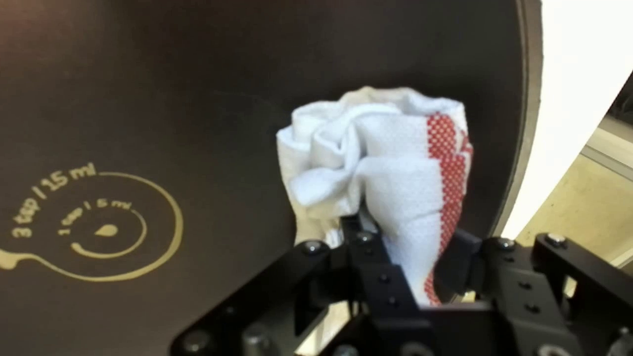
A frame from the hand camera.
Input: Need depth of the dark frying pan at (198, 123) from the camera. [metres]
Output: 0.142 metres, roughly.
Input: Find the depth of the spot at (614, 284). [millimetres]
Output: 103 millimetres from the camera.
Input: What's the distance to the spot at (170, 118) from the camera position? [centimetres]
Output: Depth: 13.8 centimetres.
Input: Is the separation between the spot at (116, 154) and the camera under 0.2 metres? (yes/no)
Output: Yes.
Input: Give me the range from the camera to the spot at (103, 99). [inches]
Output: Around 5.0 inches.
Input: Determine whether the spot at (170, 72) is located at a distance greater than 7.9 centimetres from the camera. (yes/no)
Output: Yes.
